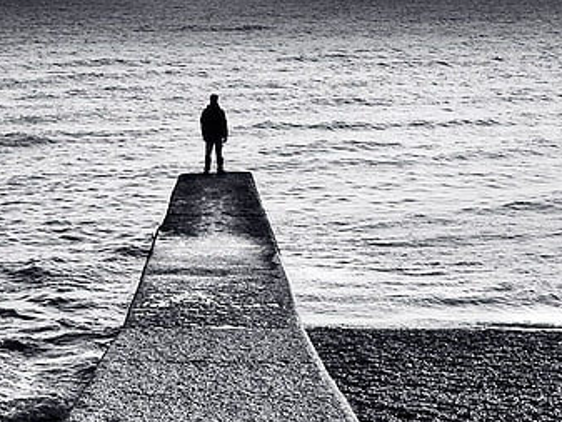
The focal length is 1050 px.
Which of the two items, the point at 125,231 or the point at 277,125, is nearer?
the point at 125,231

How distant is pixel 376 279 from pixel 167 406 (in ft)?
31.1

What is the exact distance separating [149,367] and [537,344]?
518cm

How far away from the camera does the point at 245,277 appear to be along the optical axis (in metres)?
11.4

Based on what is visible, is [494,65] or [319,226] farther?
[494,65]

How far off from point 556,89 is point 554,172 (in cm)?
2422

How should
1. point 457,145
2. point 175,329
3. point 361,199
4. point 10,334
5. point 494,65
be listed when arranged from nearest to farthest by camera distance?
point 175,329
point 10,334
point 361,199
point 457,145
point 494,65

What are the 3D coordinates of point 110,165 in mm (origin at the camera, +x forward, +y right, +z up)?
(27371, -4468, 1174)

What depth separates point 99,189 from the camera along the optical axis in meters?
24.0

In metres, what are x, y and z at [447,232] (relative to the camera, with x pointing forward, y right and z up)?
(19.86, 3.08, -0.41)

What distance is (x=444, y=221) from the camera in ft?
68.7

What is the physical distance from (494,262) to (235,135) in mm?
16944

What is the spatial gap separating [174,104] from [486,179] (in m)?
18.7

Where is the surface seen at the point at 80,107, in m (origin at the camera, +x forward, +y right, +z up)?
(40.36, -7.75, 3.98)

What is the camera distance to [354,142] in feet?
105

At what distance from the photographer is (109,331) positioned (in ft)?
44.4

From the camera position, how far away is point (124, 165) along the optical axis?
90.0ft

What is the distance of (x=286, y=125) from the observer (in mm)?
35828

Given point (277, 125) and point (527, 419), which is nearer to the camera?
point (527, 419)

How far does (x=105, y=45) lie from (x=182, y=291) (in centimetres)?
6864

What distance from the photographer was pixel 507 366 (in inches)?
421

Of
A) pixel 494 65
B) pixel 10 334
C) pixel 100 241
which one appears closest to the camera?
pixel 10 334

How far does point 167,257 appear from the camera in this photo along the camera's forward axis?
12.3 m
